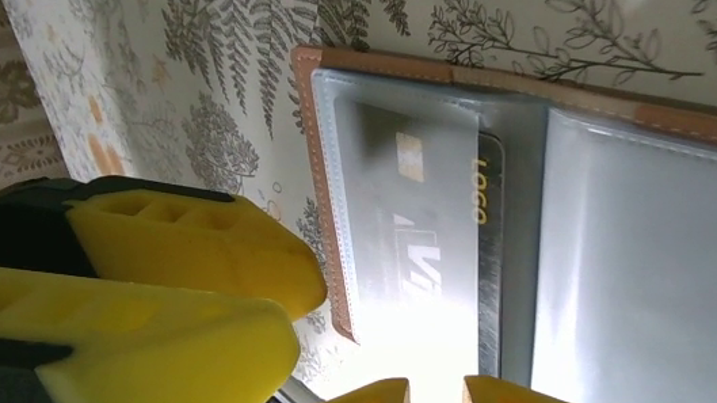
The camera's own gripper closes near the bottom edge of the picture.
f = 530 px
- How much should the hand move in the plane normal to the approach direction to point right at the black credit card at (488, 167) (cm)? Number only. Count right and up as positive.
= [+1.1, +3.2]
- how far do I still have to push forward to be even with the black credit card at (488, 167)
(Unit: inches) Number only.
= 1.2
